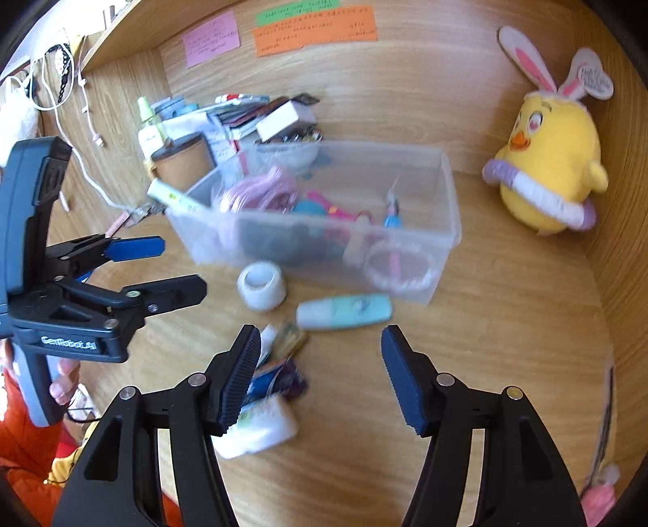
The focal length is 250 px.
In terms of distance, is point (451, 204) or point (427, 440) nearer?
point (427, 440)

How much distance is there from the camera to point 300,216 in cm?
17.0

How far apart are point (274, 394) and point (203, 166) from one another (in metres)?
0.331

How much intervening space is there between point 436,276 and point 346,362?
0.089m

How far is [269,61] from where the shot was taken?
1.036ft

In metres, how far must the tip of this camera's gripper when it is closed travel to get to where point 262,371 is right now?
0.052

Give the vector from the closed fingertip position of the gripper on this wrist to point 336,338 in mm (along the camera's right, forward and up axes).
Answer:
(12, 55, -16)

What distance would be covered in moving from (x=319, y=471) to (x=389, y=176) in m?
0.296

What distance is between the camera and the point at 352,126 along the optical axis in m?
0.365

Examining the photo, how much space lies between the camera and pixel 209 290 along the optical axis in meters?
0.238

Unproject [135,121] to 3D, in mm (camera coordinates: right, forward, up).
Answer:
(-392, 354, 314)

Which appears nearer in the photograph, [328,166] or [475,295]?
[475,295]

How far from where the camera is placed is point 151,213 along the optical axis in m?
0.396

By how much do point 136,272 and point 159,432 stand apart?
0.230 m

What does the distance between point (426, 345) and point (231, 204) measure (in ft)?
0.661

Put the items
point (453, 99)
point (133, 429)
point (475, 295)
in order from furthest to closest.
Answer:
point (453, 99)
point (475, 295)
point (133, 429)

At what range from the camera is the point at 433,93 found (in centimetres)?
27.3

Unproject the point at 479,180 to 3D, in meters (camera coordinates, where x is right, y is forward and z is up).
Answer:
(0.253, 0.319, 0.140)

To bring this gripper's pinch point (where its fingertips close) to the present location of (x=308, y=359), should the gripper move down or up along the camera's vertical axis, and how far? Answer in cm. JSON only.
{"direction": "down", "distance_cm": 3.0}

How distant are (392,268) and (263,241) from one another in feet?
0.344

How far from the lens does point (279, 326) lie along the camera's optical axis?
19.9cm

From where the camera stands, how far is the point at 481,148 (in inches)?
11.72

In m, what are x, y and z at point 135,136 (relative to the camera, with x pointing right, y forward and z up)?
(-0.393, 0.369, 0.283)

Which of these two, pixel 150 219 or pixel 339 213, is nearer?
pixel 339 213

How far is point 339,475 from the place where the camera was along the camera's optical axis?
113 millimetres

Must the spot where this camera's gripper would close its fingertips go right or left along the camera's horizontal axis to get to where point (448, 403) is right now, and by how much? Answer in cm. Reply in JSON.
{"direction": "right", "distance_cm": 3.8}

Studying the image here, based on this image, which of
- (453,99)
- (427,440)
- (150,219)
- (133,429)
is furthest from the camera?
(150,219)
